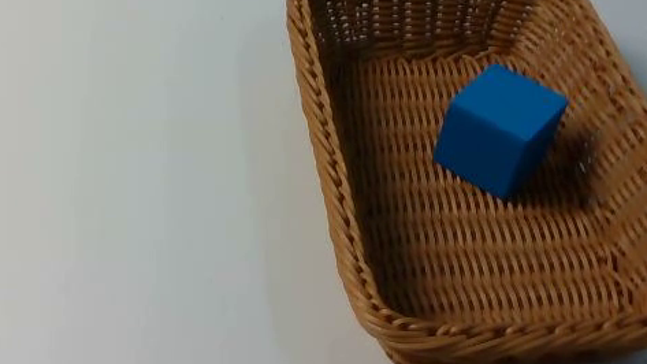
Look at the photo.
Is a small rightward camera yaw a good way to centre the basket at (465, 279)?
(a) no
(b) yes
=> b
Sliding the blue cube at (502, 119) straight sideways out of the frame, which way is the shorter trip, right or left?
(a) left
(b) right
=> b
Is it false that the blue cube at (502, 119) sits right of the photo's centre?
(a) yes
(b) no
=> b
